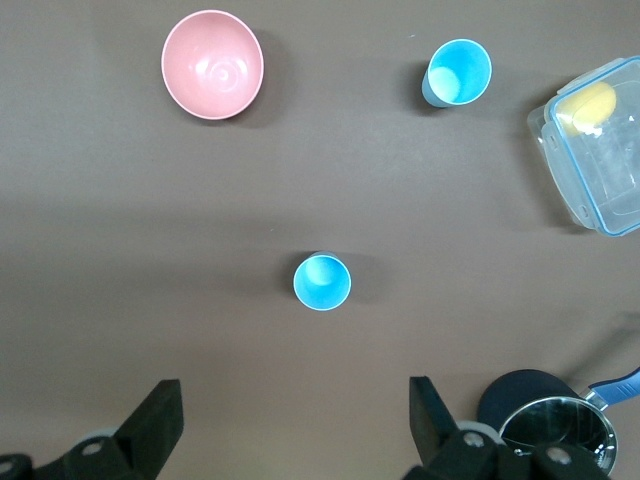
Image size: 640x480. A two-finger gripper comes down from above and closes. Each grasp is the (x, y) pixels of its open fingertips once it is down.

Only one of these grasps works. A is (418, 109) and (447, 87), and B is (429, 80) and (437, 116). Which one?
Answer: A

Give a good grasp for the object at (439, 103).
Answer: [[422, 101], [438, 88]]

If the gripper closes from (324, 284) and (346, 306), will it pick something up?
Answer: Yes

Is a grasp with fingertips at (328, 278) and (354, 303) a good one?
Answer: Yes

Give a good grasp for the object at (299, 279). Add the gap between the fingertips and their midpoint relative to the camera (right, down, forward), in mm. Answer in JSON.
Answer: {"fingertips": [[291, 276], [352, 282]], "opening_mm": 90, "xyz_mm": [-1, 56, 574]}

